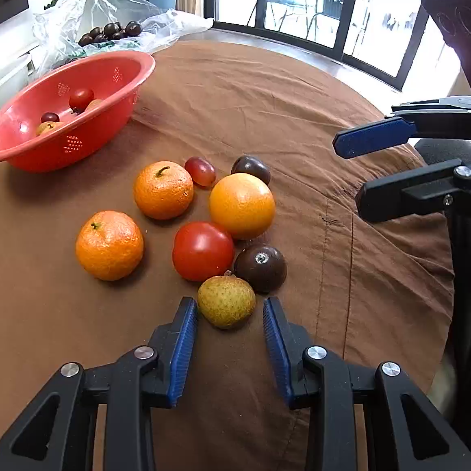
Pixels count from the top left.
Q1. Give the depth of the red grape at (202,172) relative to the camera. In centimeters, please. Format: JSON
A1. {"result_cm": 17.1}

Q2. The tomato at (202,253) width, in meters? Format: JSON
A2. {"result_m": 0.032}

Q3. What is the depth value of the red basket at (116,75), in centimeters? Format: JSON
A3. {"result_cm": 22.6}

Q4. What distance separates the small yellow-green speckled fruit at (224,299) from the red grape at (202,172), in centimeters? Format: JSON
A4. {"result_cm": 9.5}

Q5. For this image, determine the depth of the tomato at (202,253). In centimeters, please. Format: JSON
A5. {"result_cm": 12.5}

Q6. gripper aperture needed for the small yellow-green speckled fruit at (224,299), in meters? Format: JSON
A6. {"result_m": 0.027}

